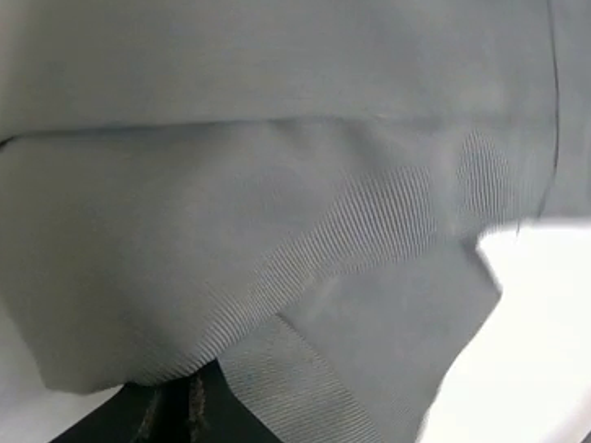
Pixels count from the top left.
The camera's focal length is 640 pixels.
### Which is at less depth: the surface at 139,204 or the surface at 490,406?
surface at 139,204

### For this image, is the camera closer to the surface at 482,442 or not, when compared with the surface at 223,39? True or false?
false

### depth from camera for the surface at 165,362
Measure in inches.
4.7

